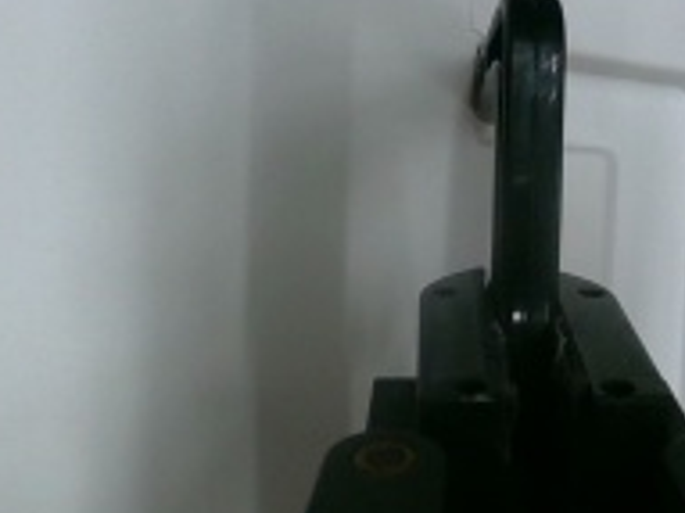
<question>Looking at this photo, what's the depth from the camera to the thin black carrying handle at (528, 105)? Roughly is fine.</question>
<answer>9 centimetres</answer>
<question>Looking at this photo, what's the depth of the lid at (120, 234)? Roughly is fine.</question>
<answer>16 centimetres</answer>
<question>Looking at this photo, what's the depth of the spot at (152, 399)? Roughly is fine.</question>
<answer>17 centimetres</answer>
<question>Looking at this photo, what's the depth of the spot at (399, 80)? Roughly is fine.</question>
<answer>18 centimetres</answer>
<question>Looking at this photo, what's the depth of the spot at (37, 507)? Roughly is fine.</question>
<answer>16 centimetres</answer>
